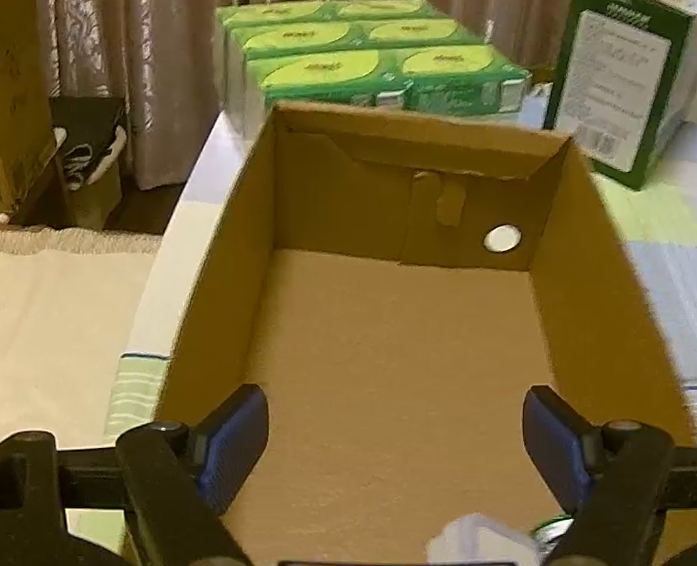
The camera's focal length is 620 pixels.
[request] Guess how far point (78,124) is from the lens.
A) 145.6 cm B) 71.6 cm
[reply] A
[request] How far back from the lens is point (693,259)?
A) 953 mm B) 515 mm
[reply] B
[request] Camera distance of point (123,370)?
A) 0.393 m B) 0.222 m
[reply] A
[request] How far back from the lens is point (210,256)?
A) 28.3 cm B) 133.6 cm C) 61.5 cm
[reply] A
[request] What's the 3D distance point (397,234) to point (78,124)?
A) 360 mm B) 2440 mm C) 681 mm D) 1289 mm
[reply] D
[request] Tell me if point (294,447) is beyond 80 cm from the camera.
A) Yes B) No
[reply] B
